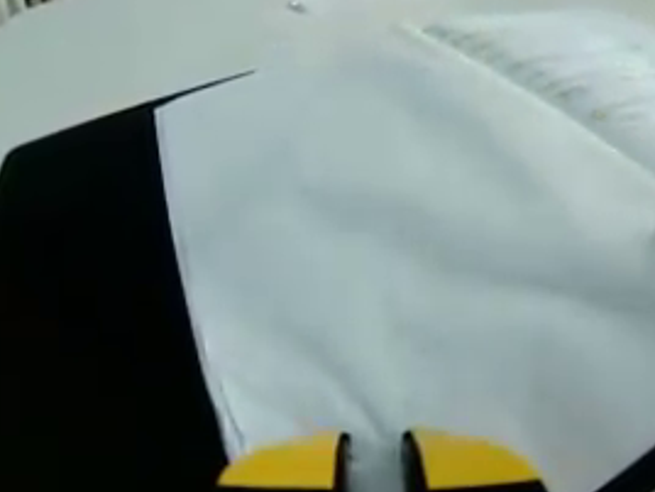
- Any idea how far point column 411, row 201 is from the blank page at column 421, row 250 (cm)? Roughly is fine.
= 3
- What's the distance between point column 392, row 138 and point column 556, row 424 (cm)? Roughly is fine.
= 15
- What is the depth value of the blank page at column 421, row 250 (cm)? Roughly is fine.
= 17
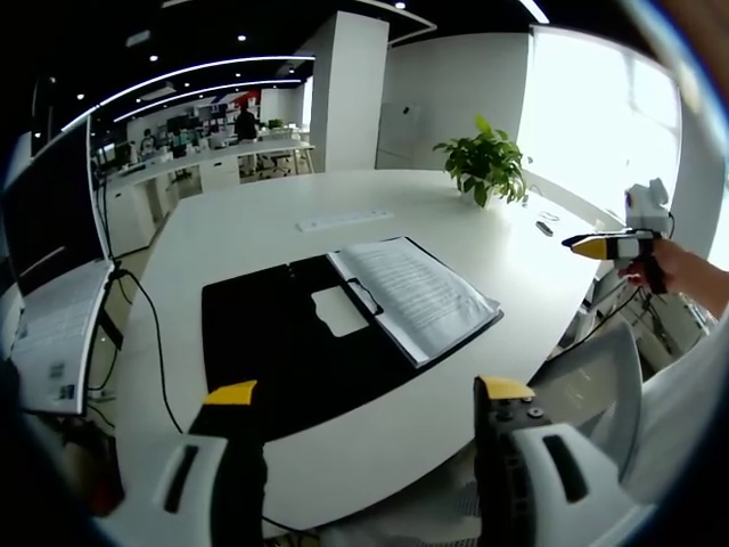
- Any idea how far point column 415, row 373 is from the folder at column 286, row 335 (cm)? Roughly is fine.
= 19
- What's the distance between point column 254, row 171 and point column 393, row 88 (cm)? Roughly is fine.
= 286
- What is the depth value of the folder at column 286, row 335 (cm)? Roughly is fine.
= 33
